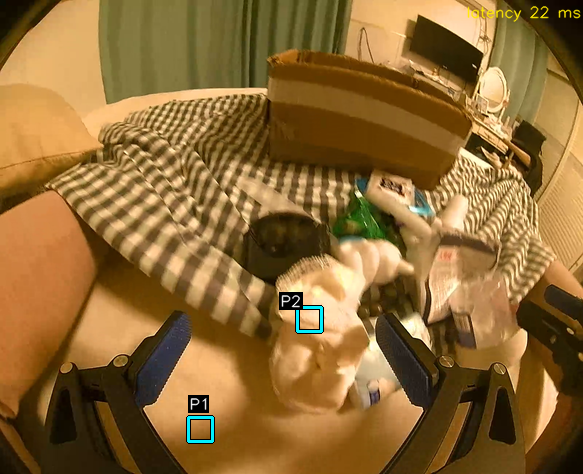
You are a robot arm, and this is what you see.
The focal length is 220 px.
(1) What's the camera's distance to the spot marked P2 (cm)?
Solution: About 11.4cm
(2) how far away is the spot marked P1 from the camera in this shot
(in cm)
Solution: About 11.3cm
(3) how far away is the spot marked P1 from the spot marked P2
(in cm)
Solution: About 11.6cm
